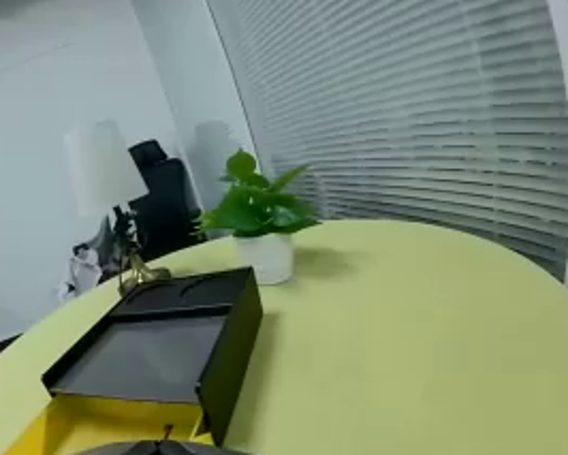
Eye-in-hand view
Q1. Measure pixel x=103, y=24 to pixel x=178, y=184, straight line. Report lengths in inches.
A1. 56

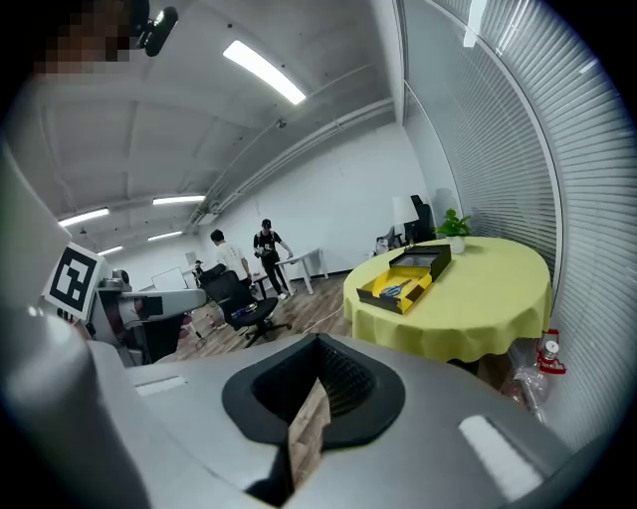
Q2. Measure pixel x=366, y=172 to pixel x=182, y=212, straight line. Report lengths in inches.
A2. 238

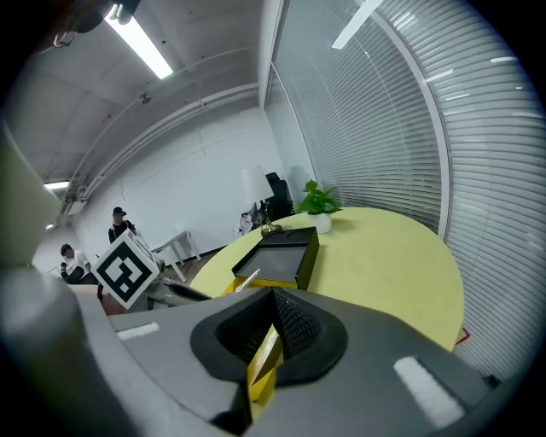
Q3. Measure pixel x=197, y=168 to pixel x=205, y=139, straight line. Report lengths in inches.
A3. 24

